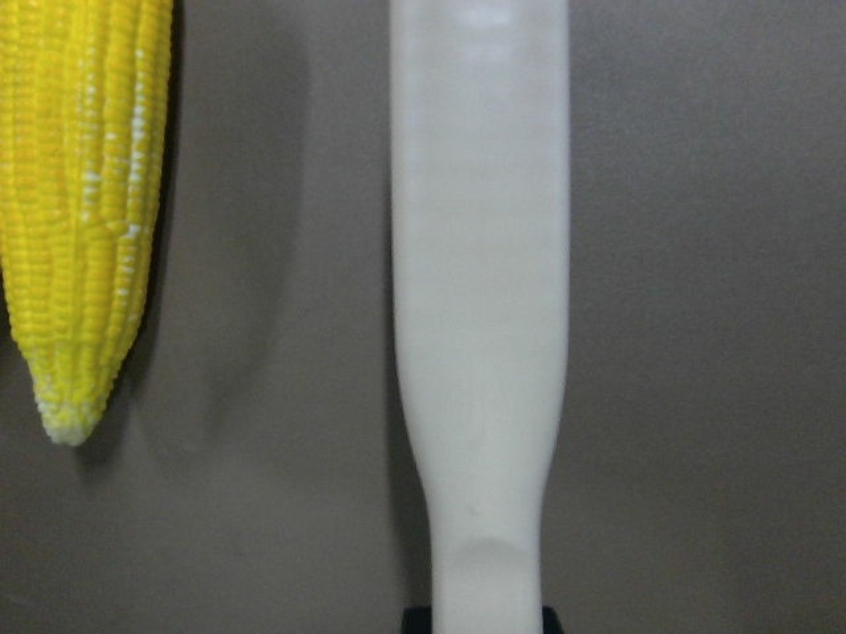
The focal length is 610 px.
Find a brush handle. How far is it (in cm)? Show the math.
Pixel: (480, 132)
Opposite edges: (395, 317), (566, 317)
Apparent span = 566 - 395 = 171 px
True span ≈ 3.4 cm
Depth = focal length · true span / apparent span = 610 · 3.4 / 171 = 12.1 cm
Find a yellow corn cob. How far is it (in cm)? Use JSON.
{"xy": [86, 62], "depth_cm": 19.6}
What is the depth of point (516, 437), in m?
0.119
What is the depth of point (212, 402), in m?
0.229
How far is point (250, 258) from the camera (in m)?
0.227
